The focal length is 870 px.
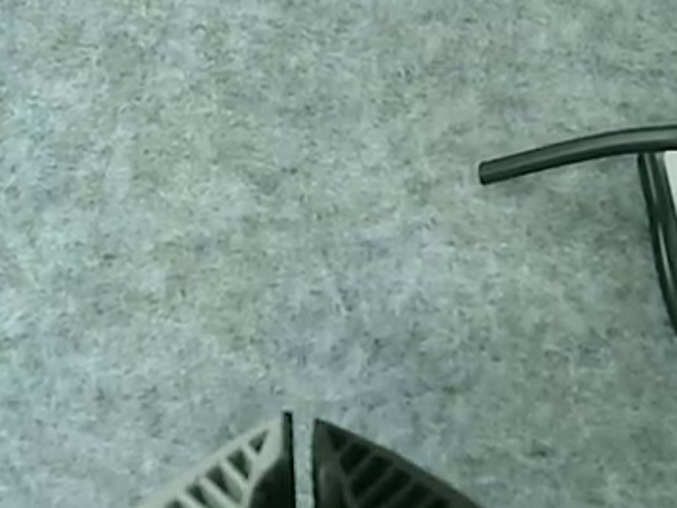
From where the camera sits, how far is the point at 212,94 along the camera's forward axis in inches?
7.66

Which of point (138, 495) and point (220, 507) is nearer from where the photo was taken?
point (220, 507)

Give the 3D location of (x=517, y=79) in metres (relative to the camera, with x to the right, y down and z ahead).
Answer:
(0.040, -0.039, 0.195)

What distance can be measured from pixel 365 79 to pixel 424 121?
0.017m

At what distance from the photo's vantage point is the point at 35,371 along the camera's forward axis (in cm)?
17.6

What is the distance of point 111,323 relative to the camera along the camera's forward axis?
17.9 cm

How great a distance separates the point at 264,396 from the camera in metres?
0.174

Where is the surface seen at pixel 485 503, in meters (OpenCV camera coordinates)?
(0.029, 0.049, 0.169)

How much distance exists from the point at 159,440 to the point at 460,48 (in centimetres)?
10.7

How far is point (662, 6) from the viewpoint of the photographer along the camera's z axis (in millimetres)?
199

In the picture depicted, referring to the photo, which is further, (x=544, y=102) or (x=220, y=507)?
(x=544, y=102)

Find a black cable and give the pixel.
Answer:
[613,151]

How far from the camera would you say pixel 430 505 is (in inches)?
4.34

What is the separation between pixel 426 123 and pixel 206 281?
0.059 meters

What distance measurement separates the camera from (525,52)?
0.644 ft

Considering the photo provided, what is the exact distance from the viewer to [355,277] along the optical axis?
7.14 inches

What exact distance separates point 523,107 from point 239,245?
0.070 meters
